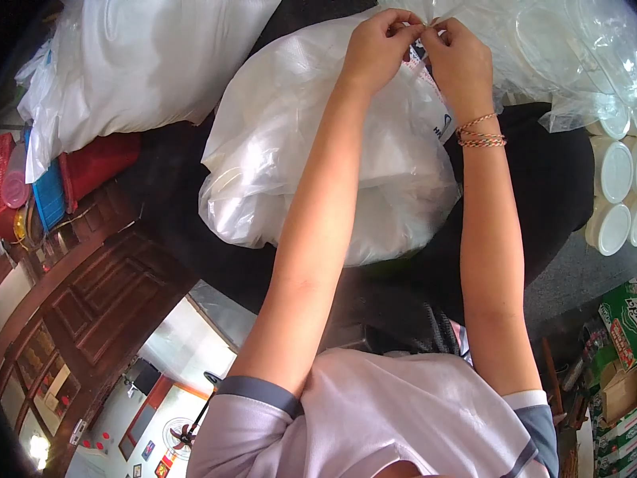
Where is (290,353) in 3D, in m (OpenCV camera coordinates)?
(-0.027, 0.103, 0.203)

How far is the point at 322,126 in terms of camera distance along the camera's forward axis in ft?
0.761

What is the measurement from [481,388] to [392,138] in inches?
11.12

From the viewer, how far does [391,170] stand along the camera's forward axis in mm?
267

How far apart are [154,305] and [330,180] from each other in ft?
2.842

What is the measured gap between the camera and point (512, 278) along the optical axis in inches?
7.43

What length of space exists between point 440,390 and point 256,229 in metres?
0.306

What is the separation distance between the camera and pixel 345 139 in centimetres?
22.6

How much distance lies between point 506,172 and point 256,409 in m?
0.310

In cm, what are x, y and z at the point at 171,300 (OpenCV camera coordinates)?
(-57.6, 23.1, 80.6)

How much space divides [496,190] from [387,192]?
0.185m

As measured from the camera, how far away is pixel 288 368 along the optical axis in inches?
7.60

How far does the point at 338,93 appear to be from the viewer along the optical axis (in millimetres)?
216

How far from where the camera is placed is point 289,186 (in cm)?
28.8

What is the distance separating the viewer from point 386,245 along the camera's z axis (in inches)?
15.46

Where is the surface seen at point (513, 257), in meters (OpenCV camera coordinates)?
(0.195, 0.017, 0.188)

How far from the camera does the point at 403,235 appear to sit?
1.260 feet
